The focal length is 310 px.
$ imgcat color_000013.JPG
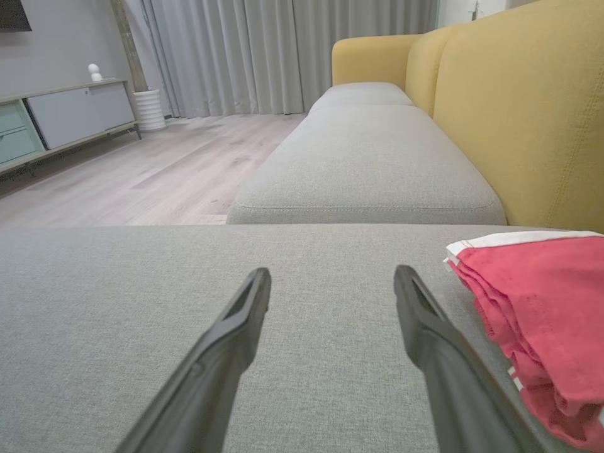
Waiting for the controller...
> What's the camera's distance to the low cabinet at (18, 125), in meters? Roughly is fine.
1.9
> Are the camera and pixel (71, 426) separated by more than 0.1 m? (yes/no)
Yes
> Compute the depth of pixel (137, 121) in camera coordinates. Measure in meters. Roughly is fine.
2.9
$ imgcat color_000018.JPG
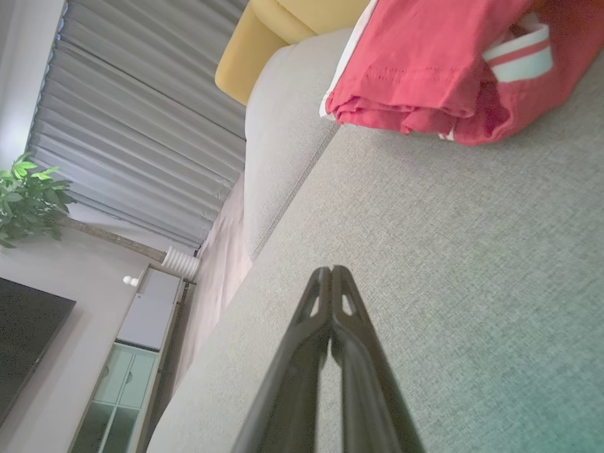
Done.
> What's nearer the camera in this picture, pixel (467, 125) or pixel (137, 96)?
pixel (467, 125)
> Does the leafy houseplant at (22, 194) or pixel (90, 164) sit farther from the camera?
pixel (90, 164)
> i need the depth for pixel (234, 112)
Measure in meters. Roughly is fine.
3.5
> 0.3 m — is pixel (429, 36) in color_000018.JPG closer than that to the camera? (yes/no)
Yes
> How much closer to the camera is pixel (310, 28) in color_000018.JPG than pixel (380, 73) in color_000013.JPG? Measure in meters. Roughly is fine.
1.1
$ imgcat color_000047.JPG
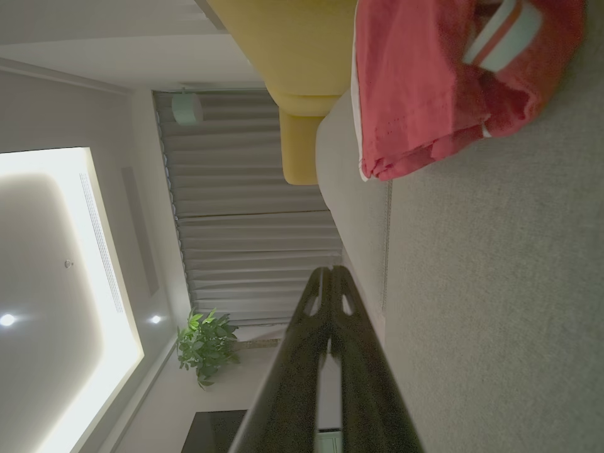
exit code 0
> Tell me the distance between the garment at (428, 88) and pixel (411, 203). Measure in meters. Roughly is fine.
0.2
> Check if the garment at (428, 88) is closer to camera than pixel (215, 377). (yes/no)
Yes
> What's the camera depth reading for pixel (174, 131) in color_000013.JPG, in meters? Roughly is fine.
3.1
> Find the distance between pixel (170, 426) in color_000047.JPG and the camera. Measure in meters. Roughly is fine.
2.7
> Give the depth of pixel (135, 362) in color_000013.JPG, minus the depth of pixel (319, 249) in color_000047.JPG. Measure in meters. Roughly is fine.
-3.7
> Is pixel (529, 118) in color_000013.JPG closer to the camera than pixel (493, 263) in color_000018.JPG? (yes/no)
No
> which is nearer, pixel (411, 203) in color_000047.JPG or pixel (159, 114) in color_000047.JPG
pixel (411, 203) in color_000047.JPG
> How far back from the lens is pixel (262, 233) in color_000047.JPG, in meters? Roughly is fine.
3.9
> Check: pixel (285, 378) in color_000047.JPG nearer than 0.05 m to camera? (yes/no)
No
